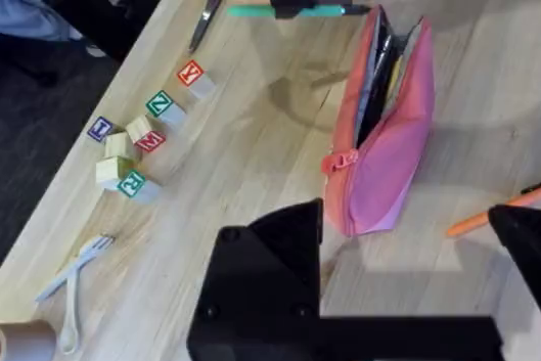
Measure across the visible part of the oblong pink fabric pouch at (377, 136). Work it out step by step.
Actual size ≈ 22.4 cm
Edges: (348, 235), (410, 32)
Size in the image = sqrt((410 - 348)^2 + (235 - 32)^2) = 212 px
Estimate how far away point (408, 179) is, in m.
0.369
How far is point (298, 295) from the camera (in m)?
0.113
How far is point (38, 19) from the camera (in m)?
1.494
